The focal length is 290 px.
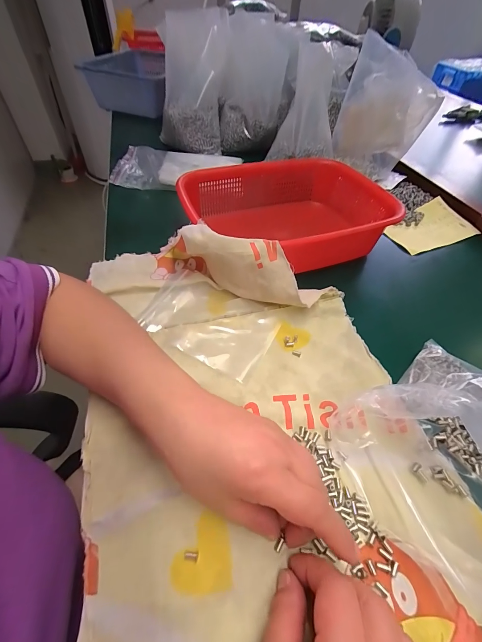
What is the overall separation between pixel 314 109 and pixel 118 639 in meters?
0.662

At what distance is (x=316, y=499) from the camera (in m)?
0.172

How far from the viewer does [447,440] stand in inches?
10.22

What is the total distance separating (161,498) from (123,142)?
1035 mm

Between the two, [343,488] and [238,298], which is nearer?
[343,488]

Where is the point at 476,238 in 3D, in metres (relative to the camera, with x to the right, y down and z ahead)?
(0.402, -0.140, 0.500)

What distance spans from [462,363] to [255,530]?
264mm

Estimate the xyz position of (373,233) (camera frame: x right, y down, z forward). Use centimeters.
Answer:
(17.2, -11.4, 38.1)

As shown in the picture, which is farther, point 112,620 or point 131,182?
point 131,182

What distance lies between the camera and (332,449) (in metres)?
0.253

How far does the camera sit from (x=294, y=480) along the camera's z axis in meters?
0.173

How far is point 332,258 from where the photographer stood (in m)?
0.394

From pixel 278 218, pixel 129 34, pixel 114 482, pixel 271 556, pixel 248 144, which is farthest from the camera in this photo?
pixel 129 34

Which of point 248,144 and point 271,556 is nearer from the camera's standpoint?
point 271,556

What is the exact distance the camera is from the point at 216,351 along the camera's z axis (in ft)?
1.035

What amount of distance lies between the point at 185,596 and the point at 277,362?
0.195 m

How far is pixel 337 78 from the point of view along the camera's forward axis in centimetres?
57.9

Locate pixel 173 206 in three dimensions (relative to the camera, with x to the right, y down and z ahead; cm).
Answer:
(-13.1, -22.3, 57.0)

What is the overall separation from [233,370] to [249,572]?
15.8cm

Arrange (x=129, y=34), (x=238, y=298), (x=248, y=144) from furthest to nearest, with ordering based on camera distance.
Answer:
(x=129, y=34) > (x=248, y=144) > (x=238, y=298)

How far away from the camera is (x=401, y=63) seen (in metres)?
0.457

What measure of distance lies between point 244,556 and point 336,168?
1.728 ft

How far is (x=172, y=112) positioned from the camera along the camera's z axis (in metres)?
0.604
